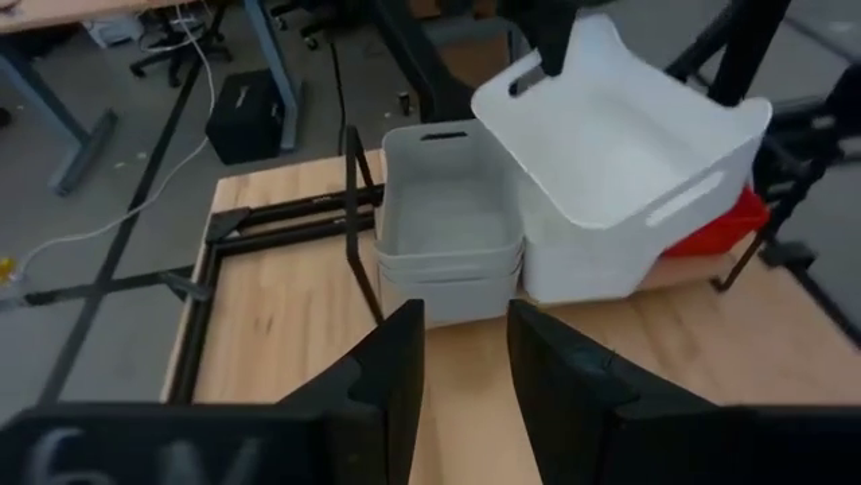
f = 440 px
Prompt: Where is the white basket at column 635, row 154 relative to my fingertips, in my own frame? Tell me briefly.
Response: 17.2 centimetres to the right, 0.0 centimetres up and 30.2 centimetres forward.

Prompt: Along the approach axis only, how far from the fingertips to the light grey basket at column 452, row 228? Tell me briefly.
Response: It's 43.4 centimetres.

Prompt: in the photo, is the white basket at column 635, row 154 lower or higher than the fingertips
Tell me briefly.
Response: The white basket at column 635, row 154 is higher in the photo.

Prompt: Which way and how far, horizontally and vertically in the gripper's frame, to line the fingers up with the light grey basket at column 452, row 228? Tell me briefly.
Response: Go 1.3 centimetres to the right and 11.2 centimetres down.

